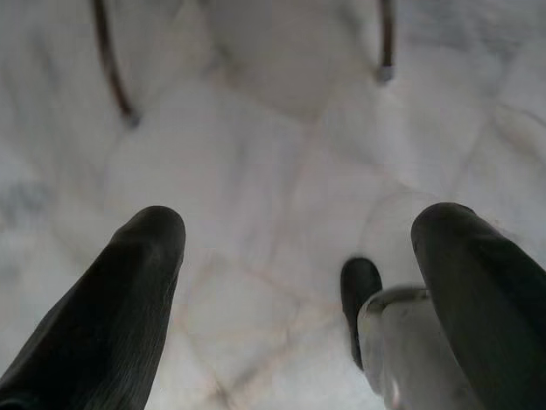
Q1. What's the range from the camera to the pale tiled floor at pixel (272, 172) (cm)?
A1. 61.0 cm

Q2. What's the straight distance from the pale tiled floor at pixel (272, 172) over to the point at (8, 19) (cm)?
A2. 76.0 cm

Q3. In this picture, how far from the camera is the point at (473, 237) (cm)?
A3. 7.9 cm

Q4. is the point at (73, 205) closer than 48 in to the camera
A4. Yes

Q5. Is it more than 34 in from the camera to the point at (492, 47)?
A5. No

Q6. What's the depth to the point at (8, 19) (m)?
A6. 0.824 m

